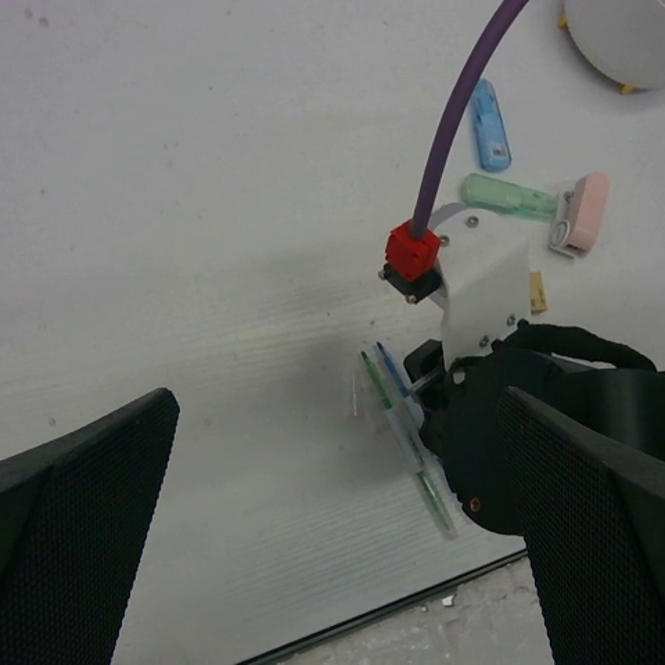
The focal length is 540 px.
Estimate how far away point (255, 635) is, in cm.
33.2
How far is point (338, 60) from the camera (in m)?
0.441
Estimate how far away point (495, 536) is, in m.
0.384
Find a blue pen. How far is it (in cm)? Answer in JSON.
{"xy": [495, 155], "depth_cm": 44.5}
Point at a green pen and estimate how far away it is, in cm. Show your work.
Pixel: (437, 506)
Opposite edges: (362, 350), (451, 537)
Size in pixels = sqrt((451 - 362)**2 + (537 - 350)**2) = 207 px
Physical size ~ 14.5 cm
Depth = focal length * physical size / size in pixels = 540 * 14.5 / 207 = 37.8 cm
